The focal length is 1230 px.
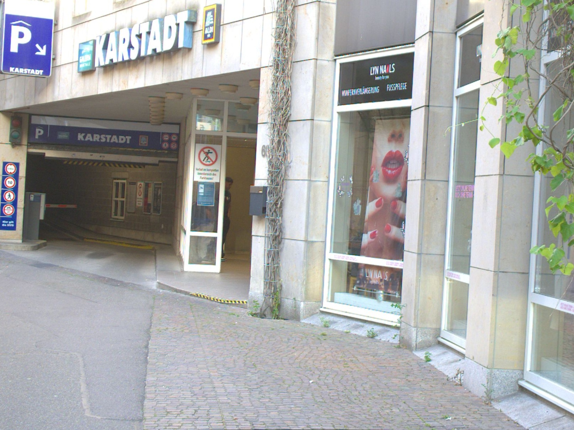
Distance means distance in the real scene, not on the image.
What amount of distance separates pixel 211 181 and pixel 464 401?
1273cm

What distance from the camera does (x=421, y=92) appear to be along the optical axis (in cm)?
1298

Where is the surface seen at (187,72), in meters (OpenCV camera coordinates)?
(-1.54, -2.19, 19.00)

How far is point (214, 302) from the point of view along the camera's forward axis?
678 inches

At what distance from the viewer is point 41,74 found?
24.6m

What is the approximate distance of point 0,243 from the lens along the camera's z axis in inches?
1140

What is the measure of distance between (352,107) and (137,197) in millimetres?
20962

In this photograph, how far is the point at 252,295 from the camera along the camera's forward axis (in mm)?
17873

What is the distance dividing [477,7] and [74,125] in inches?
733

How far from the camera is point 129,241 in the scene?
1355 inches

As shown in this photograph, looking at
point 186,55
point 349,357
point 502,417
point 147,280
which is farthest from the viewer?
point 147,280

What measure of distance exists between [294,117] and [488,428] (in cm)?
768

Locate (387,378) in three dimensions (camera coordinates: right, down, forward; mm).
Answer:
(878, 1423, 10774)

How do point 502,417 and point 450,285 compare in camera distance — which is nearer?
point 502,417

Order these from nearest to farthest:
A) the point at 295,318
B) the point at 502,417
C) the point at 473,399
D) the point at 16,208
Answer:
the point at 502,417
the point at 473,399
the point at 295,318
the point at 16,208

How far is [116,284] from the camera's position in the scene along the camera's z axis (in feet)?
64.9

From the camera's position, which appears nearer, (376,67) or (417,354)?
(417,354)

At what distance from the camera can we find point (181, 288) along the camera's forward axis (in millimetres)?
18839

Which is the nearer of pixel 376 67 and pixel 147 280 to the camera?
pixel 376 67

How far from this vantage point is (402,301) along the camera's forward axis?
1430 cm

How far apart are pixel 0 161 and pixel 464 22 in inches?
747

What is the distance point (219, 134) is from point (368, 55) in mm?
7578

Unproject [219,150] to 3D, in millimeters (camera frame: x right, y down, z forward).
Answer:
(-1211, -1149, 21947)
